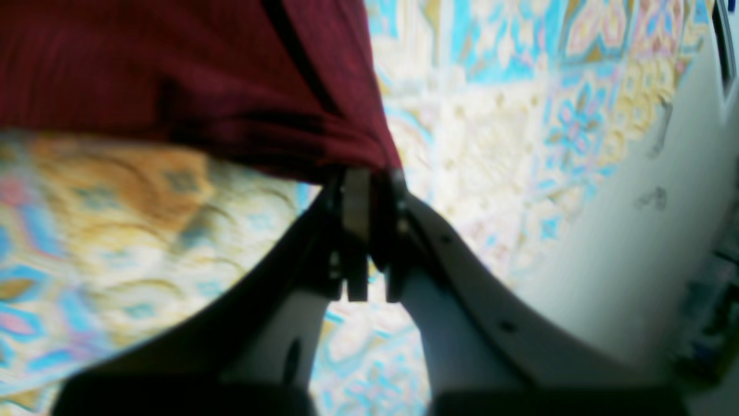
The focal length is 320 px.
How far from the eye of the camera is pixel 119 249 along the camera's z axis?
0.429ft

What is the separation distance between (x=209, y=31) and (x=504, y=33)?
160mm

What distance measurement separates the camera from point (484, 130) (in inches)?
8.12

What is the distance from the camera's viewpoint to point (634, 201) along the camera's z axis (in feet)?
1.241

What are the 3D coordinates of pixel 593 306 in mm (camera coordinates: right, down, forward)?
(320, 139, 448)

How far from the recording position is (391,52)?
15.5cm

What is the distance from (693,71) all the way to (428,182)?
1.163 ft

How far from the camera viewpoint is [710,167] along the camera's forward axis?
48.2 centimetres

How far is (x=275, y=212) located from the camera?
15.7cm

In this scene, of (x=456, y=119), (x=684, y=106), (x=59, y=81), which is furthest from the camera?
(x=684, y=106)

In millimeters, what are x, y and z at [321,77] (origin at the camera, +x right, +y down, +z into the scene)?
(-20, -53, 129)

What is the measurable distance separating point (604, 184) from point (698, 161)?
26.6cm

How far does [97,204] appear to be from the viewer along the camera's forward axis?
0.121m

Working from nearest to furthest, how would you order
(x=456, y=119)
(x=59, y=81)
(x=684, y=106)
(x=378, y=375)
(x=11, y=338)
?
1. (x=59, y=81)
2. (x=11, y=338)
3. (x=456, y=119)
4. (x=378, y=375)
5. (x=684, y=106)

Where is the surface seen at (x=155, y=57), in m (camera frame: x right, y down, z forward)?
(-0.072, -0.051, 0.106)

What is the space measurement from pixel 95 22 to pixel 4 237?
0.083 meters

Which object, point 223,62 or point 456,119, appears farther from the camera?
point 456,119

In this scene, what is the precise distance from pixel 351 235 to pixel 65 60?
4.05 inches

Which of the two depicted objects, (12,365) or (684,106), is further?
(684,106)

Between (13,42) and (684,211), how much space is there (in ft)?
2.401

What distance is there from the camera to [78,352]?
13.7 centimetres

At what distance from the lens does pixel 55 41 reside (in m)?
0.093

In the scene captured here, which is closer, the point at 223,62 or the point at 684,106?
the point at 223,62
